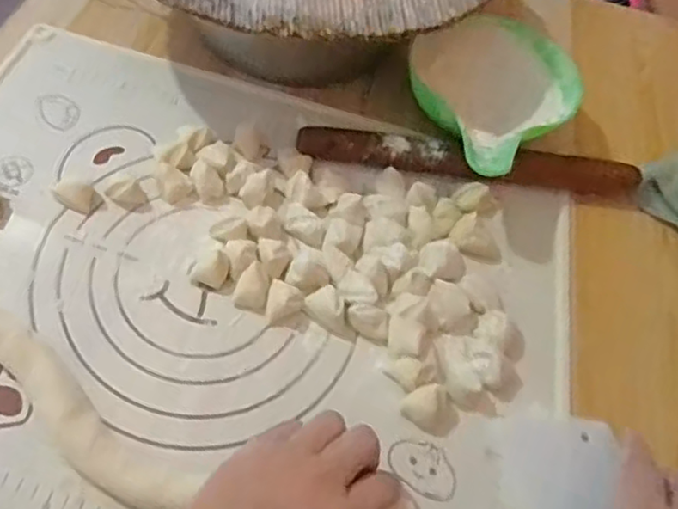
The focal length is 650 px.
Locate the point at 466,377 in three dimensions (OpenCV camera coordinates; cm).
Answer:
(8.0, 7.7, 45.9)

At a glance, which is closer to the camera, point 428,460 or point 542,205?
point 428,460

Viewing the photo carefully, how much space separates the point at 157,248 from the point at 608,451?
329mm

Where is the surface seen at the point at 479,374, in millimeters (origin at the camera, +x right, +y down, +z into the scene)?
(90, 76, 461)

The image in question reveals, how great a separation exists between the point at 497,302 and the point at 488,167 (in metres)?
0.099

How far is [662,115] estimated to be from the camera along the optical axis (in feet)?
2.166

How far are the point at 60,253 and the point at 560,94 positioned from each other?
0.433 meters

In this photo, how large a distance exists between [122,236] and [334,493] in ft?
0.776

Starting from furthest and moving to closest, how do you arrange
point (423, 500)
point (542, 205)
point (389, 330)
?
point (542, 205), point (389, 330), point (423, 500)

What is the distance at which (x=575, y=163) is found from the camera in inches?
22.83

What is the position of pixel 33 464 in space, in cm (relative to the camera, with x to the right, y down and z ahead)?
(-18.1, 12.3, 38.5)

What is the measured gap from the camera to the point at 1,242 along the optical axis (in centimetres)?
45.2

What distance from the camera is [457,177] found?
553mm

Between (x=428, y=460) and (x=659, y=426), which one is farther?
(x=659, y=426)

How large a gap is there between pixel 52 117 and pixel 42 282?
161 mm

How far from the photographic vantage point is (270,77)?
576 mm

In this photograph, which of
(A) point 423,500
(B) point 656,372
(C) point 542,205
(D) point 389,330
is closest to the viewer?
(A) point 423,500

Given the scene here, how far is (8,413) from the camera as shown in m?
0.395

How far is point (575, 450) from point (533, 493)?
0.149 ft

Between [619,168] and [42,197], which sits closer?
[42,197]

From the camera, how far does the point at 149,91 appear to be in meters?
0.552

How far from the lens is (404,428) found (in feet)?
1.472

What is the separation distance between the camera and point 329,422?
397 mm
